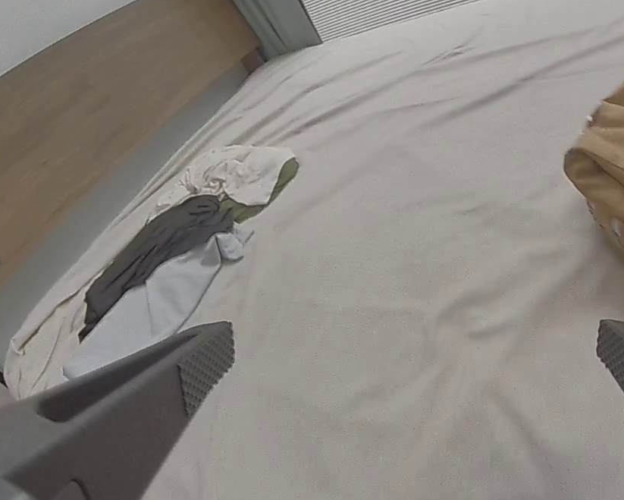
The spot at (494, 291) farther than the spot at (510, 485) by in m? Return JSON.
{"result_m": 0.111}

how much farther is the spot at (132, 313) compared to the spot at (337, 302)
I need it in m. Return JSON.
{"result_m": 0.176}

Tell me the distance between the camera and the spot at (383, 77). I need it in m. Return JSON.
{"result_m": 0.885}

